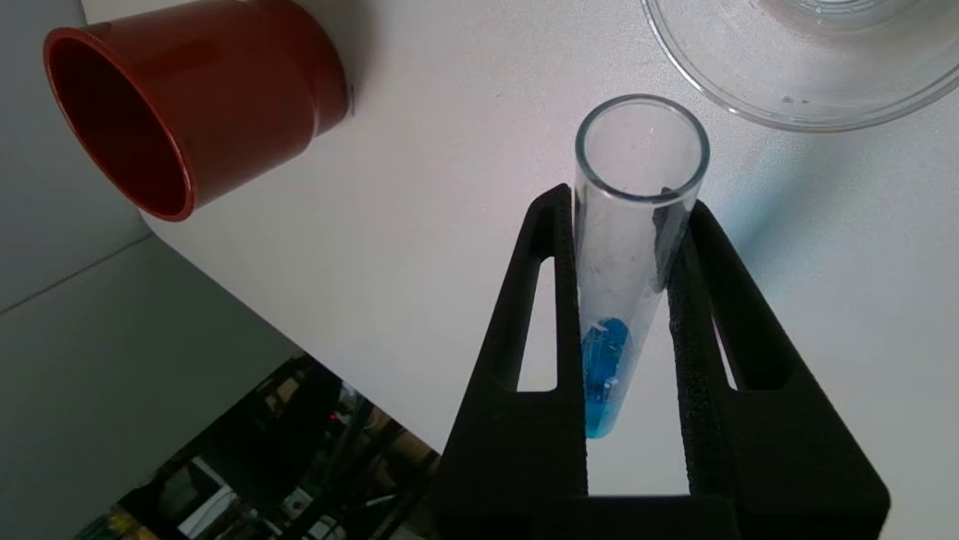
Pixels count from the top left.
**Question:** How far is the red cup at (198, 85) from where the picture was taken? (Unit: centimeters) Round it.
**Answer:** 23 centimeters.

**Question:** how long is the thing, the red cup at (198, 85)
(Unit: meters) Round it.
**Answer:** 0.11 meters.

